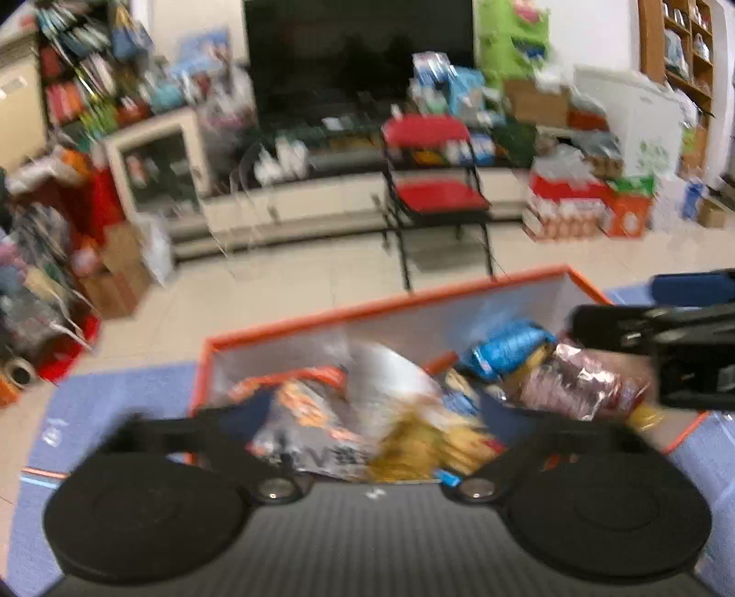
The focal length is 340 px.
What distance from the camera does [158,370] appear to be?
323 millimetres

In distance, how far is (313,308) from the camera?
3.527 ft

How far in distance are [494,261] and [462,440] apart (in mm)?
1166

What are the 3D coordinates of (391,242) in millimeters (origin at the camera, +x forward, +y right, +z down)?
(1368, 46, -254)

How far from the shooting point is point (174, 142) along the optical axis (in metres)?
1.153

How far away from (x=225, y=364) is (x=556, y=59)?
88.70 inches

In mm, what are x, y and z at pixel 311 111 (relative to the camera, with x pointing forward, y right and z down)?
(1352, -311, -878)

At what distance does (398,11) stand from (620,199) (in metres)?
1.309

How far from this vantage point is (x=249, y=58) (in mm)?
1147

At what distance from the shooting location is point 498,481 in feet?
0.200

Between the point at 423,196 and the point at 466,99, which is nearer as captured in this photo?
the point at 423,196

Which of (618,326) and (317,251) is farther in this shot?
(317,251)

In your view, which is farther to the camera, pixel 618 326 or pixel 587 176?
pixel 587 176

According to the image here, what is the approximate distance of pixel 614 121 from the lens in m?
1.266

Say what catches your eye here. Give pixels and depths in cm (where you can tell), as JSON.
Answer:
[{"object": "orange-rimmed box", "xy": [381, 310], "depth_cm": 23.3}, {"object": "yellow-green chip bag", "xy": [414, 441]}, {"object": "dark red snack bag", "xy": [579, 391]}]

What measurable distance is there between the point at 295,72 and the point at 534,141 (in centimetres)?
107.3

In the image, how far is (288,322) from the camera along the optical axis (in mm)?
221

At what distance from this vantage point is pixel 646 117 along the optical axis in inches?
45.26
